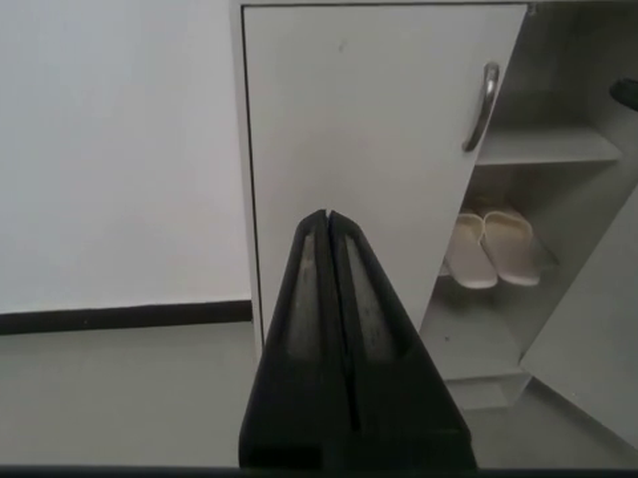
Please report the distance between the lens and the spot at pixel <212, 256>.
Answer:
98.2 centimetres
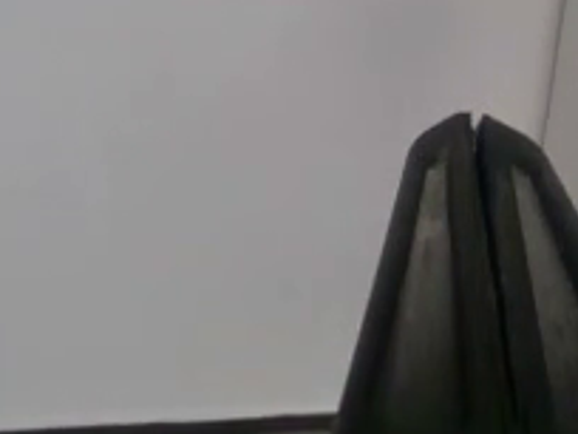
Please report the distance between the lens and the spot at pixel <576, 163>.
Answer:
70.1 centimetres
